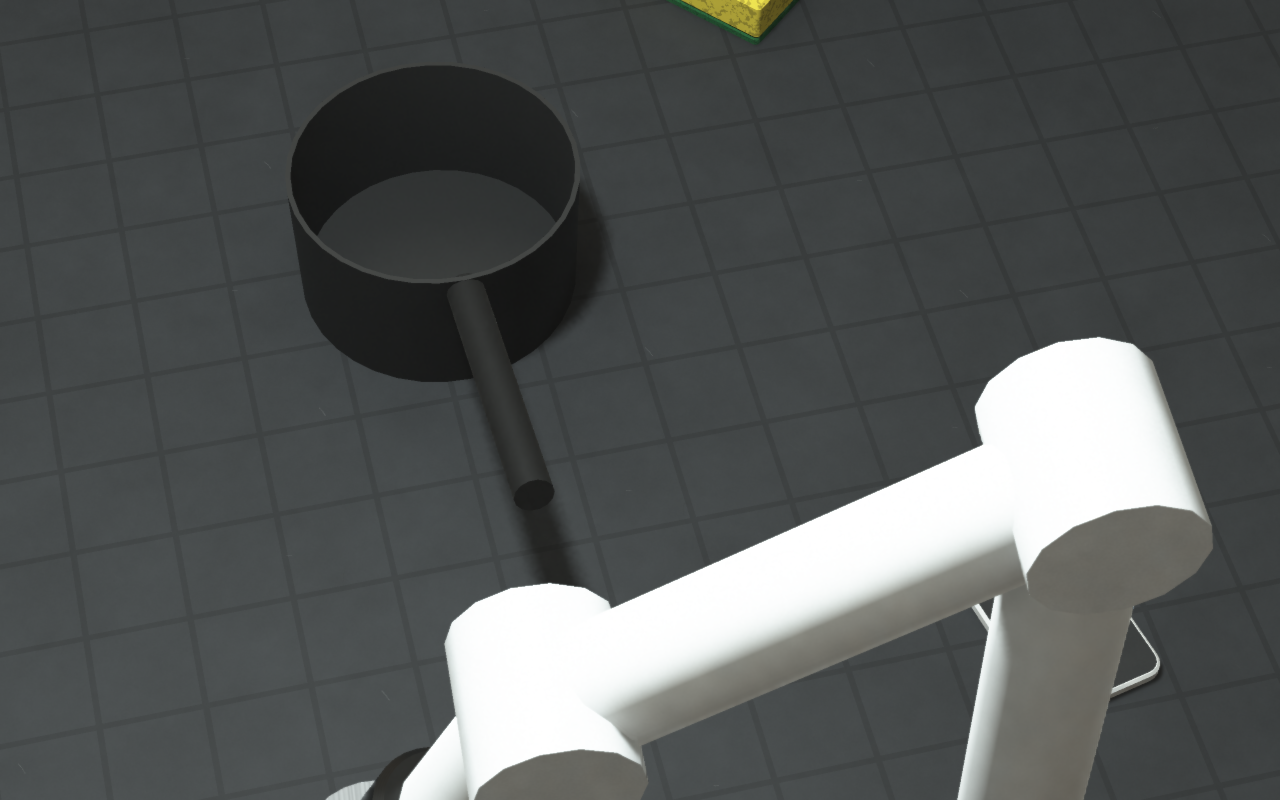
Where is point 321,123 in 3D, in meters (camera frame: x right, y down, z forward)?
(-0.188, -0.163, 1.642)

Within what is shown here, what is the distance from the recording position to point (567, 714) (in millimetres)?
893

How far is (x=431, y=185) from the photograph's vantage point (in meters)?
1.720

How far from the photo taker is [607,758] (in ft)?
2.930

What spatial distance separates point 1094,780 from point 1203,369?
0.955ft

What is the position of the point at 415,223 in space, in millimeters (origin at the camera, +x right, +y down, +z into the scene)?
(-137, -108, 1701)

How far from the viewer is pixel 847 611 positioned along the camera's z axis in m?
0.868

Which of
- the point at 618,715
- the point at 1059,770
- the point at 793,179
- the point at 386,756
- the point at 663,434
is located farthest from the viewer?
the point at 793,179

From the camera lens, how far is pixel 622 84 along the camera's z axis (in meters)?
1.779

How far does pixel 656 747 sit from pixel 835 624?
633 millimetres

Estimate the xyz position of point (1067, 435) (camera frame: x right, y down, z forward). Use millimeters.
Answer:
(129, 11, 838)

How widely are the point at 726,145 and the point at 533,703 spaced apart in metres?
0.897

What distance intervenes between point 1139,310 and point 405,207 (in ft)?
1.476

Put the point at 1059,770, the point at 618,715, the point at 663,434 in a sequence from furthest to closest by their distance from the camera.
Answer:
1. the point at 663,434
2. the point at 1059,770
3. the point at 618,715

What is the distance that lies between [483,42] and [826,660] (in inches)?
38.62

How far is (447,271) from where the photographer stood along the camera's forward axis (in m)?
1.679

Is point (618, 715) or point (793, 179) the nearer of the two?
point (618, 715)

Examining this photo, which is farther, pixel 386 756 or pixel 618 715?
pixel 386 756

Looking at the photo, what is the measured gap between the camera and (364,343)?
1.620 metres

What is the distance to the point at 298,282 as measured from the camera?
167.7 centimetres

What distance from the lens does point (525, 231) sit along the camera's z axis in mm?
1699

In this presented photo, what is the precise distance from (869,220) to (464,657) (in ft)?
2.764
